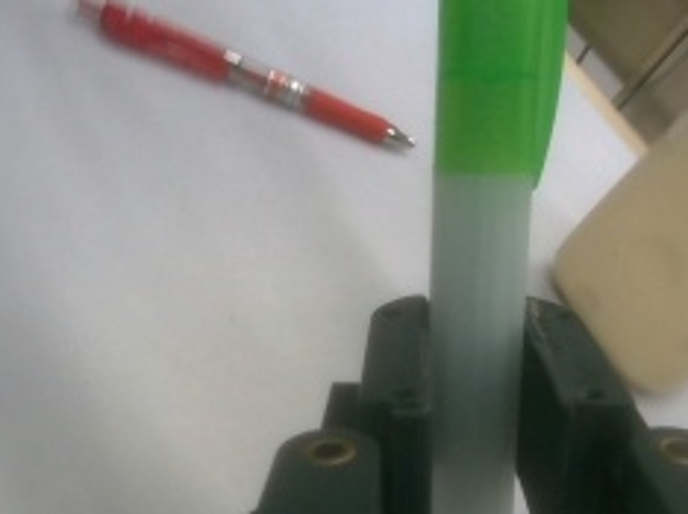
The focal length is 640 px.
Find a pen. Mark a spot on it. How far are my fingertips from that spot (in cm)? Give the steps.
Where the fingertips would meet: pixel (463, 342), depth ≈ 11.2 cm
Pen: pixel (130, 27), depth ≈ 24.6 cm
Ahead = object depth - fingertip depth = 24.6 - 11.2 = 13.4 cm
Right of the fingertips ≈ -11.8 cm
Down from the fingertips ≈ -11.4 cm
Distance = sqrt(ahead^2 + right^2 + down^2) = sqrt(13.4^2 + (-11.8)^2 + (-11.4)^2) = 21.2 cm
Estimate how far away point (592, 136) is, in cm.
44.5
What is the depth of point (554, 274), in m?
0.308
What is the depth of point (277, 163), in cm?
25.3
